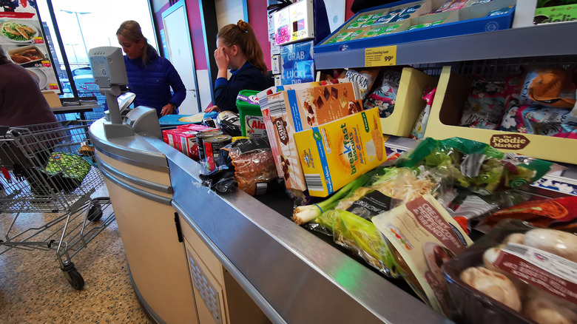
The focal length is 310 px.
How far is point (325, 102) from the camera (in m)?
0.684
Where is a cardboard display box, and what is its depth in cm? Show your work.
Pixel: (407, 102)
Endpoints: (393, 135), (421, 72)
Apparent span = sqrt((421 - 393)^2 + (135 - 72)^2) = 69 px
Actual span ≈ 21.0 cm
Depth = focal length * actual span / apparent span = 310 * 21.0 / 69 = 94.3 cm
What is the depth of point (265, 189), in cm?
74.1
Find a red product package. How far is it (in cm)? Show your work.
Pixel: (194, 128)
Endpoints: (176, 126), (217, 129)
Apparent span = sqrt((217 - 176)^2 + (129 - 126)^2) = 41 px
Actual span ≈ 13.8 cm
Depth = focal length * actual span / apparent span = 310 * 13.8 / 41 = 104.3 cm
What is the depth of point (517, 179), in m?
0.600
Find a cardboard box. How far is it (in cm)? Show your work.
Pixel: (306, 117)
Endpoints: (275, 162), (339, 83)
Apparent span = sqrt((339 - 275)^2 + (162 - 83)^2) = 102 px
Actual span ≈ 21.5 cm
Depth = focal length * actual span / apparent span = 310 * 21.5 / 102 = 65.3 cm
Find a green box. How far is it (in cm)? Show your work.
Pixel: (251, 115)
Endpoints: (244, 90), (257, 137)
Apparent span = sqrt((257 - 244)^2 + (137 - 90)^2) = 49 px
Actual span ≈ 13.8 cm
Depth = focal length * actual span / apparent span = 310 * 13.8 / 49 = 87.3 cm
